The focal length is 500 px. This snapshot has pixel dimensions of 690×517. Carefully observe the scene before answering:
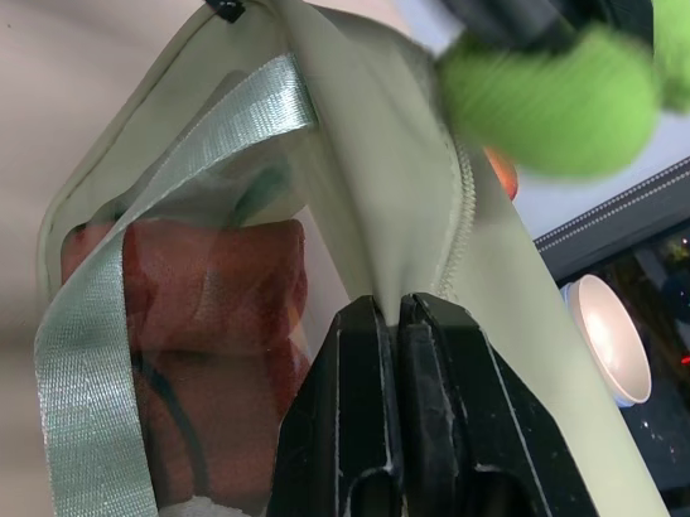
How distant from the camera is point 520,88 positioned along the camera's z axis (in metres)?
0.11

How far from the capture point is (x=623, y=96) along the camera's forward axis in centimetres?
10.4

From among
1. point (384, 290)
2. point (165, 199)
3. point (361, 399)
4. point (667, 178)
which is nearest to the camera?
point (361, 399)

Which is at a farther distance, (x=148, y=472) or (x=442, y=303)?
(x=148, y=472)

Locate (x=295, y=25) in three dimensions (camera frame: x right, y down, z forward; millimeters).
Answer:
(-11, -52, 111)

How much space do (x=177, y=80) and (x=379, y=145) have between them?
8.0 centimetres

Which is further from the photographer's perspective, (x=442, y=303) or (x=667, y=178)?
(x=667, y=178)

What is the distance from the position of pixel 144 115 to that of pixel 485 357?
0.13 metres

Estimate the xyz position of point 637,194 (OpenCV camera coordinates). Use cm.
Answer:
(41.0, -8.9, 69.6)

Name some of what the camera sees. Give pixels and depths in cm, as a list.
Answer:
- keychain [564, 100]: 10.5 cm

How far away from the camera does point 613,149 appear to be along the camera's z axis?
107 mm

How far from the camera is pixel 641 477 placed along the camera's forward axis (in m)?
0.12

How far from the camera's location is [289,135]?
4.25 inches

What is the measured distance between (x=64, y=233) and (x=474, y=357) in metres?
0.17

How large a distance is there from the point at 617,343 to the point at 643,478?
45.7 cm

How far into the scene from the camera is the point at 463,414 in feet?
0.20

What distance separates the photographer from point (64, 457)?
11.4 cm

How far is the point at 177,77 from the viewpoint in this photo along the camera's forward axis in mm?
148
